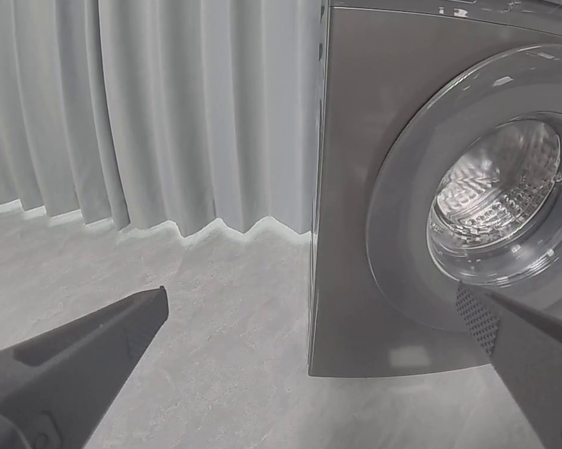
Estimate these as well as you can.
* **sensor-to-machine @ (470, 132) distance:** 0.317 m
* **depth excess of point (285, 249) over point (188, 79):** 0.244 m
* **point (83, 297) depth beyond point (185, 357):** 0.121 m
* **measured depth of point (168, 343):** 0.761 m
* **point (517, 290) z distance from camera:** 0.456 m
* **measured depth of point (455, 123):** 0.308 m
